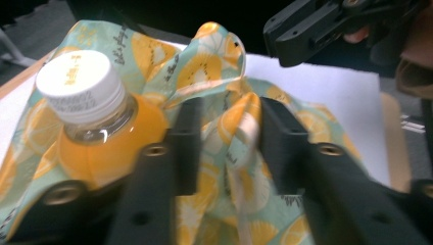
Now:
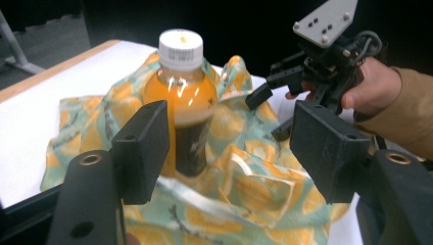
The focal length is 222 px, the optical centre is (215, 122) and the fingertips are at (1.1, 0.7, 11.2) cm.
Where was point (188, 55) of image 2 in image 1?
[84, 102]
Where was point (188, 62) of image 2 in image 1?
[92, 110]
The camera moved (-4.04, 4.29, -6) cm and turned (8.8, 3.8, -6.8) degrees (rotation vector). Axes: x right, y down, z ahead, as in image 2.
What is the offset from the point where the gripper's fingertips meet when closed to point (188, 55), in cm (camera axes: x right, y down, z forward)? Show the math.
Same point in image 1: (84, 102)
Lens distortion: small
Corrected for the turn = (84, 102) rotated by (-8.8, -3.8, 6.8) degrees = (66, 119)
Parallax in x = 66 - 188 = -122 px
Pixels from centre = 66 - 215 = -149 px
Depth = (focal length · move right - pixels from centre · move ahead) / parallax = (222 · (-4.04) - (-149) · (-6)) / (-122) = (-896.88 - 894) / (-122) = -1790.88 / (-122) = 14.7 cm
Right of the camera = (x - centre x) · depth / focal length = (188 - 215) · 14.7 / 222 = -1.8 cm
Down from the camera = (y - centre y) · depth / focal length = (55 - 122) · 14.7 / 222 = -4.4 cm
From the fingertips = (right, down, depth) - fingertips = (-1.8, -4.4, 14.7) - (1.1, 0.7, 11.2) = (-2.9, -5.1, 3.5) cm
Between the fingers? no
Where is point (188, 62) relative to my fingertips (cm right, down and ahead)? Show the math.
Same point in image 1: (92, 110)
Lens distortion: small
Corrected for the turn = (92, 110) rotated by (-8.8, -3.8, 6.8) degrees = (73, 128)
Parallax in x = 73 - 188 = -115 px
Pixels from centre = 73 - 215 = -142 px
Depth = (focal length · move right - pixels from centre · move ahead) / parallax = (222 · (-4.04) - (-142) · (-6)) / (-115) = (-896.88 - 852) / (-115) = -1748.88 / (-115) = 15.2 cm
Right of the camera = (x - centre x) · depth / focal length = (188 - 215) · 15.2 / 222 = -1.8 cm
Down from the camera = (y - centre y) · depth / focal length = (62 - 122) · 15.2 / 222 = -4.1 cm
From the fingertips = (right, down, depth) - fingertips = (-1.8, -4.1, 15.2) - (1.1, 0.7, 11.2) = (-2.9, -4.8, 4.0) cm
Between the fingers? no
